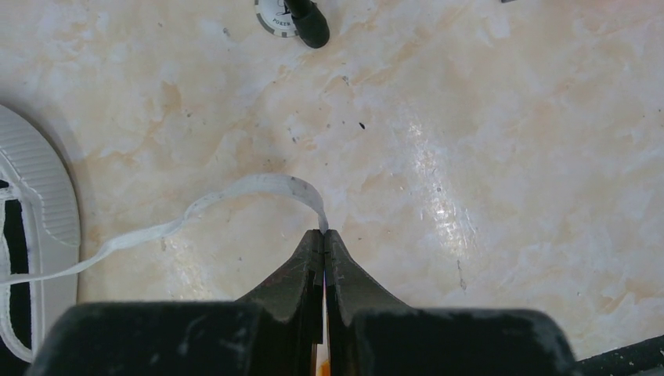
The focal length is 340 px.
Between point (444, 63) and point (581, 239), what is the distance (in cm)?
15.5

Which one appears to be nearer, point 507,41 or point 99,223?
point 507,41

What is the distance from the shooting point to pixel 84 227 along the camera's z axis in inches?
9.47

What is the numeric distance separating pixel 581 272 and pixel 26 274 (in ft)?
1.198

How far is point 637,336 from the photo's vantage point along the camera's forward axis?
0.797 ft

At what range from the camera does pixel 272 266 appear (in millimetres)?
242

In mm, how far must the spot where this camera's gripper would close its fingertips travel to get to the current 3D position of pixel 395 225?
99

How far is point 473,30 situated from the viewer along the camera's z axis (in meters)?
0.219

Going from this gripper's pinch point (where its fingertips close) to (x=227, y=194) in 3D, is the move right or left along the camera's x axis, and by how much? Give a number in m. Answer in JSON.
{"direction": "left", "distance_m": 0.069}

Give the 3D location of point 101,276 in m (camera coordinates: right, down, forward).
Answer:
(-0.169, 0.063, 0.245)

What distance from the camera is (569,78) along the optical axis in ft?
0.726

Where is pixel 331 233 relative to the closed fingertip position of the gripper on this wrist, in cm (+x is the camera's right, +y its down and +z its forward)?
(0.4, -0.3, -1.5)

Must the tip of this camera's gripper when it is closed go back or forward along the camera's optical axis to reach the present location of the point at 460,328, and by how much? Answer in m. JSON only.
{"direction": "back", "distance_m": 0.117}

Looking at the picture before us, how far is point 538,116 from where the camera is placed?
0.737 ft

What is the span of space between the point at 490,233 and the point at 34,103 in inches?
12.92

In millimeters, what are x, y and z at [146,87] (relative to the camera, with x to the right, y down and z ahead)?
(-126, -70, 227)

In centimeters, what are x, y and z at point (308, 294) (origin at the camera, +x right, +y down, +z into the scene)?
(-0.6, 2.5, 8.3)

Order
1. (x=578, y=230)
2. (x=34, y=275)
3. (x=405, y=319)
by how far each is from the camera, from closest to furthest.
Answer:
(x=405, y=319) → (x=34, y=275) → (x=578, y=230)

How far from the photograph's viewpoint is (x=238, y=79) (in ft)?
0.740

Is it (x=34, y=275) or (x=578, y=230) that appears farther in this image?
(x=578, y=230)

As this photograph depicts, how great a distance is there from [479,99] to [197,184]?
0.656 ft

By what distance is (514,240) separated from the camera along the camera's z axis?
0.236m

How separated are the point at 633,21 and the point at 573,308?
0.644 feet

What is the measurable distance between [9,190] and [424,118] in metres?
0.260

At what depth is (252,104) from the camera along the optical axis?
0.227 m

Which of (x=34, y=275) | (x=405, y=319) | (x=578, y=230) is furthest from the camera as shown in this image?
(x=578, y=230)
